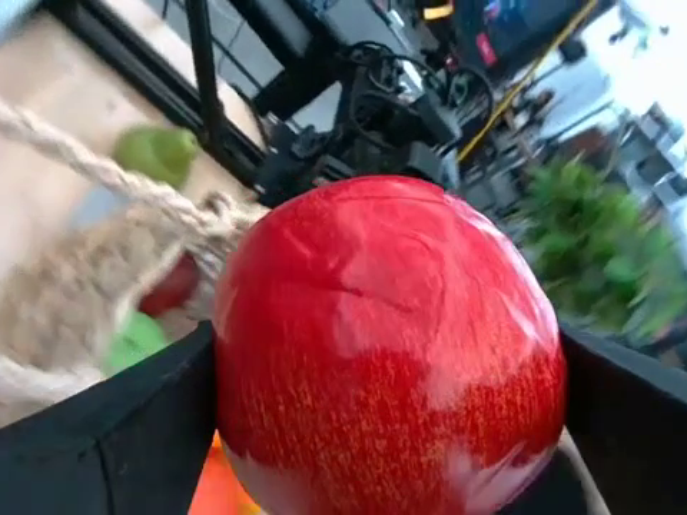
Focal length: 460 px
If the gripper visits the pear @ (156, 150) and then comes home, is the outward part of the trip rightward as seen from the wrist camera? no
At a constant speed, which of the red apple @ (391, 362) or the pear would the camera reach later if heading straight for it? the pear
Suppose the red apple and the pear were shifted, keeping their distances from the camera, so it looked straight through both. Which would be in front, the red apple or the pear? the red apple
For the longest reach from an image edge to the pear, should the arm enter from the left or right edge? right
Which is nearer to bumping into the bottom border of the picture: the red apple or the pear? the red apple
